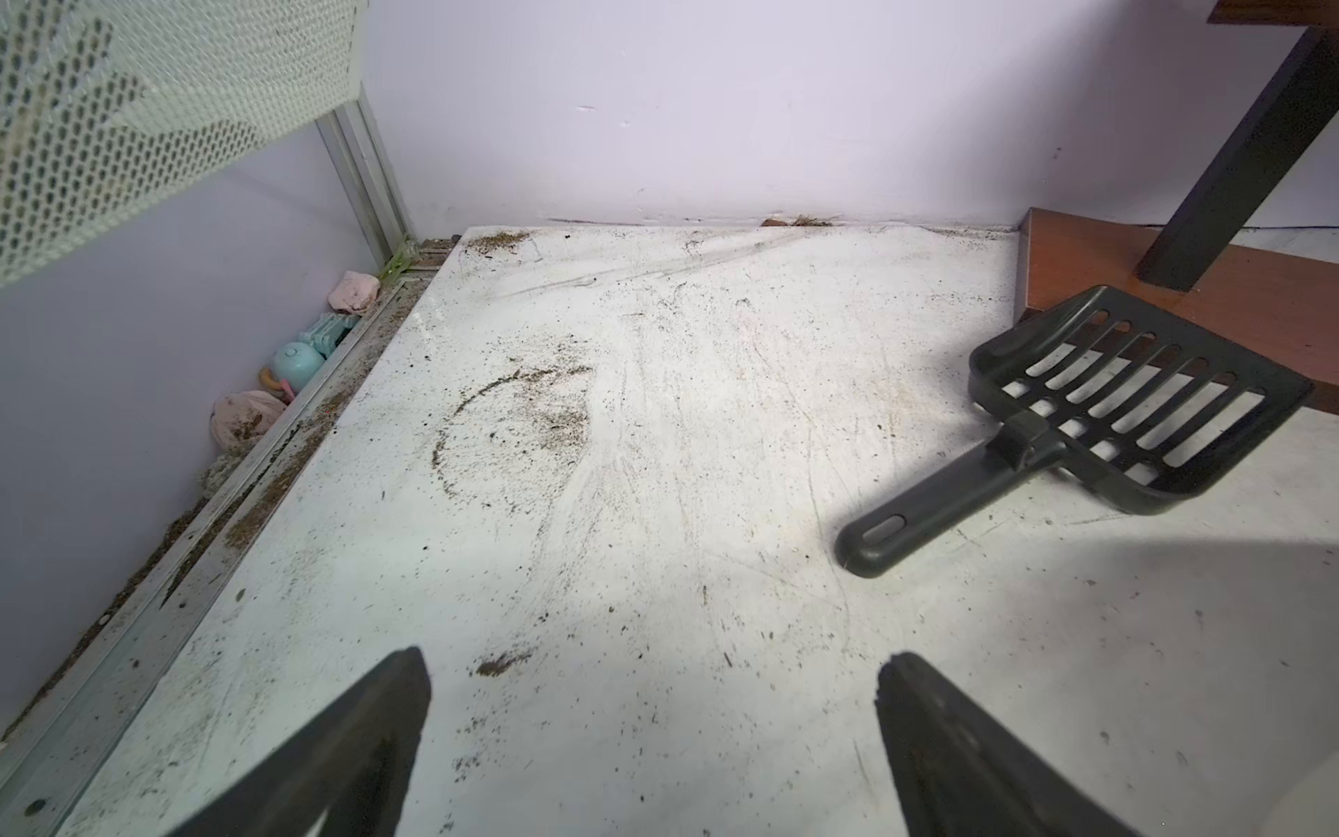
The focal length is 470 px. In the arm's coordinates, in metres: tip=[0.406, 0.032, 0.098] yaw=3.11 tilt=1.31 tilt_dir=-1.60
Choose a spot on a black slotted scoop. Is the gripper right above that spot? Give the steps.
Black slotted scoop: pixel (1127, 399)
Spot straight below the gripper: (668, 787)
Error right in the image ~ 0.241 m
Error up in the image ~ 0.147 m
Image right, in the arm's axes = (cos(yaw), sin(yaw)) = (cos(3.11), sin(3.11)) = (-1.000, 0.032)
Image up, in the arm's axes = (-sin(yaw), cos(yaw)) = (-0.032, -1.000)
Move = error right * image right + error up * image up = 0.241 * (-1.000, 0.032) + 0.147 * (-0.032, -1.000) = (-0.246, -0.139) m
Target = tip + move = (0.406, 0.032) + (-0.246, -0.139) = (0.160, -0.107) m
Length of the move = sqrt((-0.246)**2 + (-0.139)**2) = 0.283 m
Lined up (within 0.02 m)? 0.283 >= 0.02, so no
